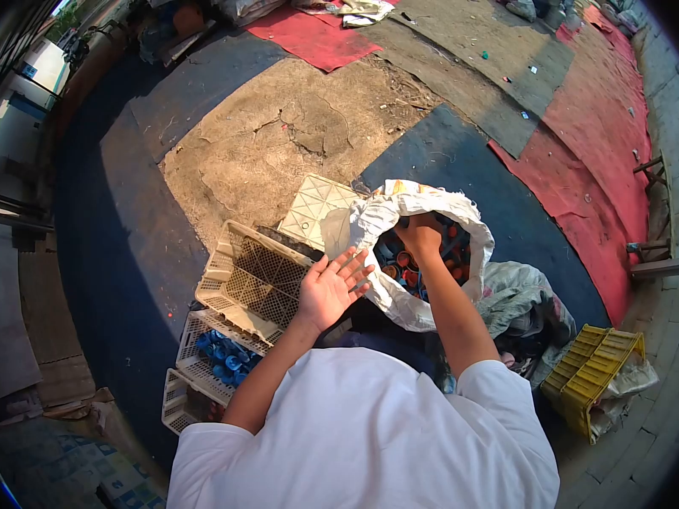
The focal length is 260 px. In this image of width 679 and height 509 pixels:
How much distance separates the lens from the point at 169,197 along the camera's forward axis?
5.436 feet

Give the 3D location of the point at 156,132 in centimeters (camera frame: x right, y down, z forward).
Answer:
(-164.9, -111.0, 172.9)

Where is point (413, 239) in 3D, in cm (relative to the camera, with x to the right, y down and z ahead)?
(16.8, -3.4, 57.6)

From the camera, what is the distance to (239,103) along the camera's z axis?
165.4 cm

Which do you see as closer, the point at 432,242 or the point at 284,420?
the point at 284,420

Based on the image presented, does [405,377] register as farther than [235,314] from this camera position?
No

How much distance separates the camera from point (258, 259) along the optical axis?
1.09 m

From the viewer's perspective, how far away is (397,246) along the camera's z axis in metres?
0.68

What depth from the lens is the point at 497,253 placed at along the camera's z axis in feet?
4.58

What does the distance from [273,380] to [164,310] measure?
1755mm

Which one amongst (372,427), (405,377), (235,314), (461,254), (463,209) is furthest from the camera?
(235,314)

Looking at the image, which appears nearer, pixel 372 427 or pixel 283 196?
pixel 372 427

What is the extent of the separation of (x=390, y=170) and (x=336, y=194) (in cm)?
49.7

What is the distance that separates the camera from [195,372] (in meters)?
0.92

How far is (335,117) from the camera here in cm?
159.4

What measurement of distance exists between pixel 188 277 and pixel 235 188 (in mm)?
719

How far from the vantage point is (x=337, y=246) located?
2.107ft

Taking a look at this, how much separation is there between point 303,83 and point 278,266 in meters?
1.47

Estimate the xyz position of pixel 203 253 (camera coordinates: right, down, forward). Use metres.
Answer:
(-0.908, -0.006, 1.569)

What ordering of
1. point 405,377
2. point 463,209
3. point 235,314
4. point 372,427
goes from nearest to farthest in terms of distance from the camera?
point 372,427 < point 405,377 < point 463,209 < point 235,314

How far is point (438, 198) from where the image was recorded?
1.832 ft

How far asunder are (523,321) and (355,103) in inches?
64.66

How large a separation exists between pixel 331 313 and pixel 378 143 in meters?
1.38
